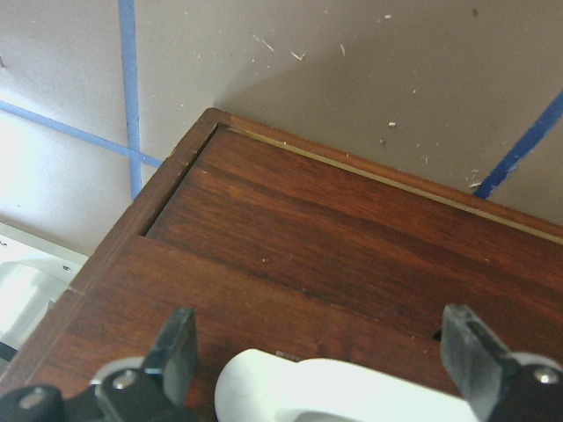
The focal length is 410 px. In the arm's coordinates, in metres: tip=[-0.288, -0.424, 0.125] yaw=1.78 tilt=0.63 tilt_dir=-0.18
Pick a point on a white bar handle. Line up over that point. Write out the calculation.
White bar handle: at (334, 391)
Where the gripper would land: (367, 127)
Gap right in the image ≈ 0.012 m, after correcting for the viewing angle (in raw pixels, the point is left of the landing spot)
Gap up in the image ≈ -0.032 m
Image right, in the arm's axes = (cos(yaw), sin(yaw)) = (cos(1.78), sin(1.78)) = (-0.208, 0.978)
Image up, in the arm's axes = (-sin(yaw), cos(yaw)) = (-0.978, -0.208)
Move = gap right * image right + gap up * image up = 0.012 * (-0.208, 0.978) + (-0.032) * (-0.978, -0.208) = (0.029, 0.018) m
Goal = tip + move = (-0.288, -0.424) + (0.029, 0.018) = (-0.259, -0.406) m
Length of the move = sqrt(0.029^2 + 0.018^2) = 0.034 m
Lined up before the move (within 0.02 m)? 0.034 >= 0.02, so no
